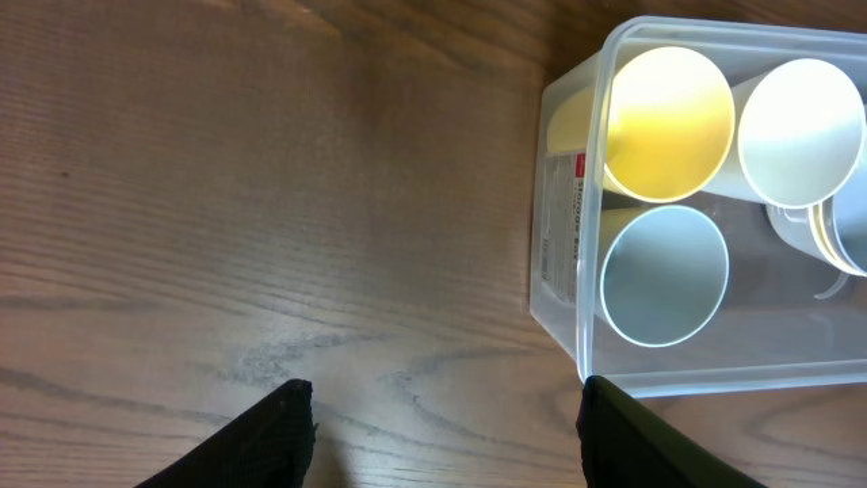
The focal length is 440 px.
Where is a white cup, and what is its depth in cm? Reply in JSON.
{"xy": [664, 252], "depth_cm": 27.0}
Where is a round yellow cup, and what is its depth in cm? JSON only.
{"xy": [672, 106], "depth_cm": 25.0}
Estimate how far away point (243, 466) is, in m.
0.069
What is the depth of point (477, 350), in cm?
31.4
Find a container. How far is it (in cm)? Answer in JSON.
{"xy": [780, 339], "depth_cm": 35.2}
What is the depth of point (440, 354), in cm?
30.9
